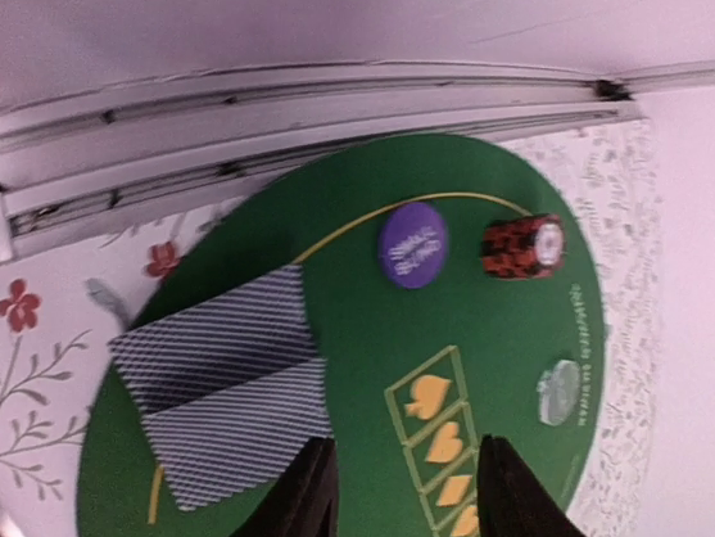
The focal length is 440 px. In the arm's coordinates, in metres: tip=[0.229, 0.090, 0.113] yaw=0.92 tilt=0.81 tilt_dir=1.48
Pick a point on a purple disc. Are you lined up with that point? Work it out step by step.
Purple disc: at (415, 233)
Where the gripper would land if lowered straight down: (243, 347)
Gap right in the picture ≈ 0.097 m
Gap up in the picture ≈ 0.045 m
Picture right, in the arm's axes = (cos(yaw), sin(yaw)) = (cos(0.92), sin(0.92)) = (0.606, 0.796)
Picture up, in the arm's axes = (-sin(yaw), cos(yaw)) = (-0.796, 0.606)
Move = gap right × picture right + gap up × picture up = 0.097 × (0.606, 0.796) + 0.045 × (-0.796, 0.606) = (0.023, 0.104) m
Target = tip + move = (0.229, 0.090) + (0.023, 0.104) = (0.252, 0.194) m
Distance to move = √(0.023² + 0.104²) = 0.107 m
Lined up (within 0.02 m)? 0.107 ≥ 0.02, so no
